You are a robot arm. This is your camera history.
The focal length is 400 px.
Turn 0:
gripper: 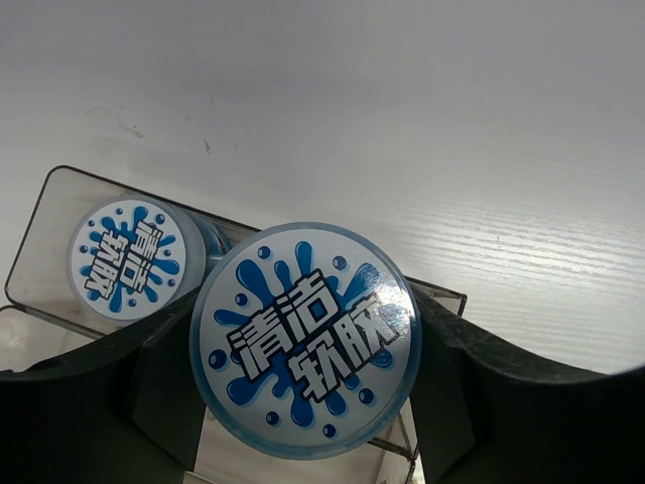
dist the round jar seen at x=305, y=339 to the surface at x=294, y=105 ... 7.8 inches
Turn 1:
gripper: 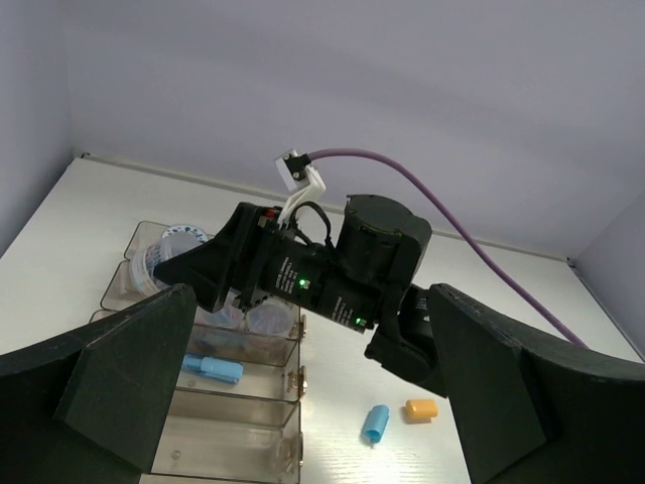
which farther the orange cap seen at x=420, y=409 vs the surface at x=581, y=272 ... the surface at x=581, y=272
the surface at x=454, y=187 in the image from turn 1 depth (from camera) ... 33.0 inches
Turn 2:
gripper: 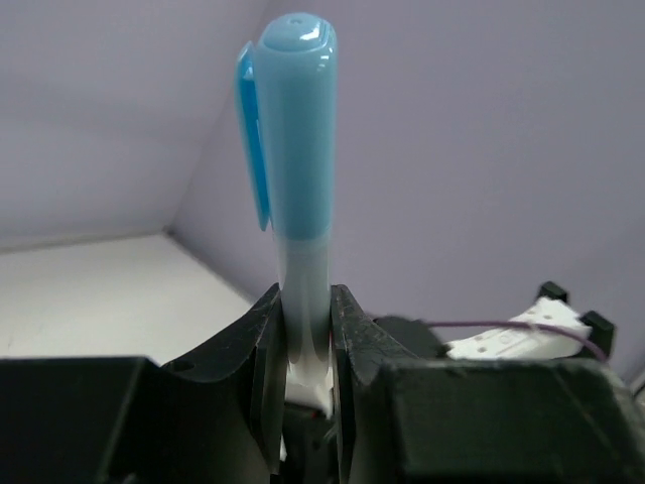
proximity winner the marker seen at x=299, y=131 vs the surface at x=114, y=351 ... the marker seen at x=299, y=131
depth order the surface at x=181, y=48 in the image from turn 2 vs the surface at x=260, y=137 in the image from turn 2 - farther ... the surface at x=181, y=48 in the image from turn 2
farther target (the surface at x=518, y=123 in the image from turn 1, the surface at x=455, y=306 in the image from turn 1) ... the surface at x=518, y=123 in the image from turn 1
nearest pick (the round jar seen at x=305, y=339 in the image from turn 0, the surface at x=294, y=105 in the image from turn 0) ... the round jar seen at x=305, y=339 in the image from turn 0
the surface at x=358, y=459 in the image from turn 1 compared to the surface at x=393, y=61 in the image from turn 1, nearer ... the surface at x=358, y=459 in the image from turn 1
